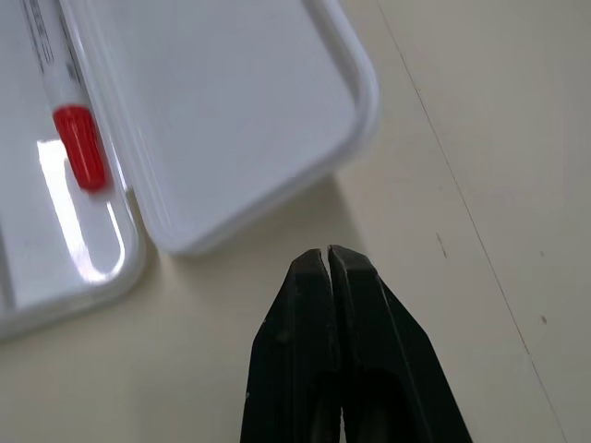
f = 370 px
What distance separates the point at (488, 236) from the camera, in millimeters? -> 187 millimeters
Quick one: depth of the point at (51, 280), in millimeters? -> 125 millimeters
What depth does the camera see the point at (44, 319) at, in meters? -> 0.119 meters
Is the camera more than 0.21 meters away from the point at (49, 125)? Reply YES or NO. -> NO
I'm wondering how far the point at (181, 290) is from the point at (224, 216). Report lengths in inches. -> 1.4 inches
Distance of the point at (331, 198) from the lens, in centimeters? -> 16.2 centimeters
